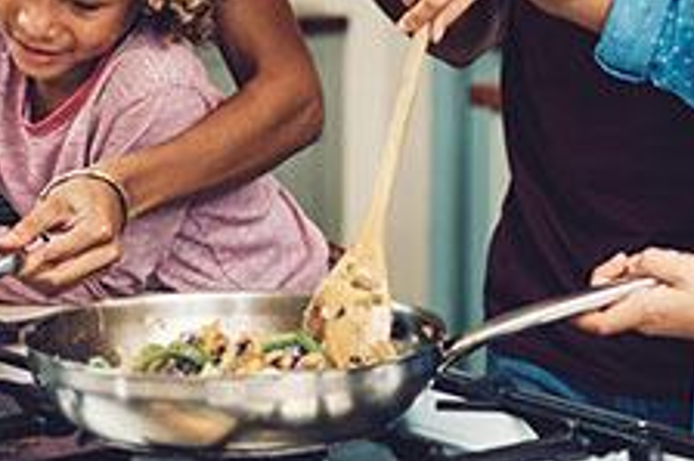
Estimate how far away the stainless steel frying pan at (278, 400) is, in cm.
125.8
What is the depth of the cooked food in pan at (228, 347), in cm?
138.0
